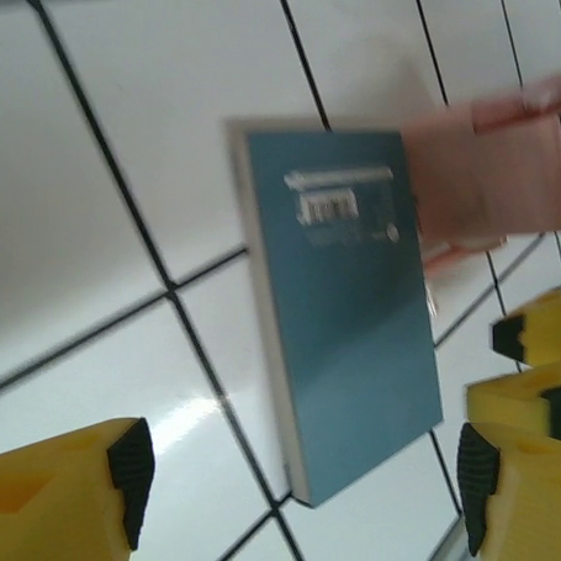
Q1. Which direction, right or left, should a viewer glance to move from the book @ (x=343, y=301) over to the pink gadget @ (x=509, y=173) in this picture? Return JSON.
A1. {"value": "right"}

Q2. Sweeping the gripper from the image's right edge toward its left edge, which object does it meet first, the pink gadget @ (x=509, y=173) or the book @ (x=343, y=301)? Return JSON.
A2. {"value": "the pink gadget"}

